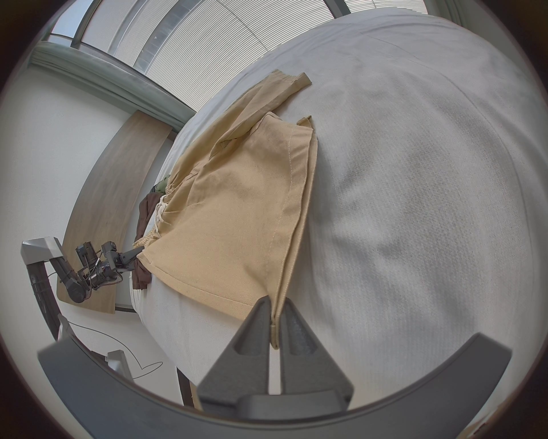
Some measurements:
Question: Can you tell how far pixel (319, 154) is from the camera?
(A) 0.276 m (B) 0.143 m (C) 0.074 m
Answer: B

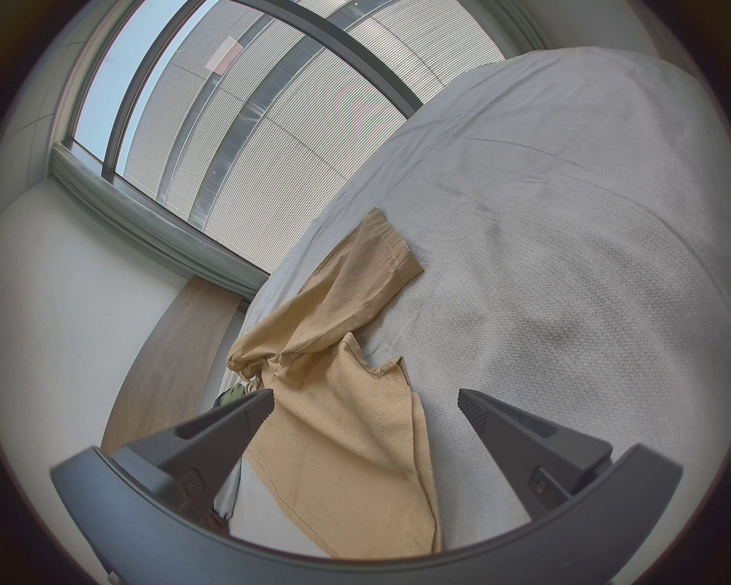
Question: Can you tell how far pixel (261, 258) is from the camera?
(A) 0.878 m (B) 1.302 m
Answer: B

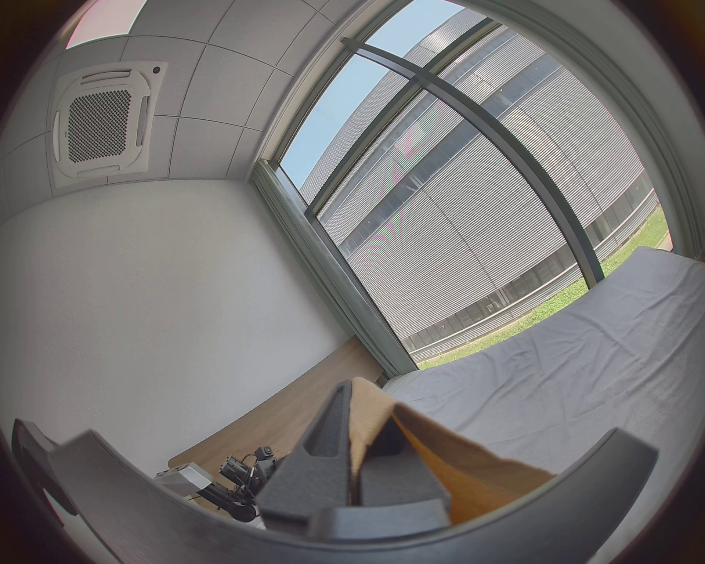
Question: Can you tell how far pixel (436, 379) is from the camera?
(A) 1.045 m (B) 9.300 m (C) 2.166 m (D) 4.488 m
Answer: A

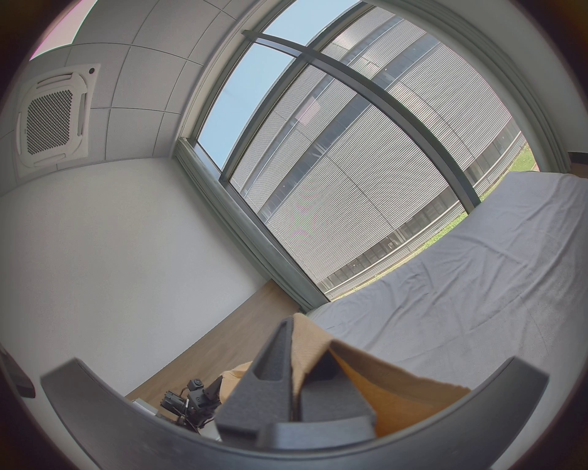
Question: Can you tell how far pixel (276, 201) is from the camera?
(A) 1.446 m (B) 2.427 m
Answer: A

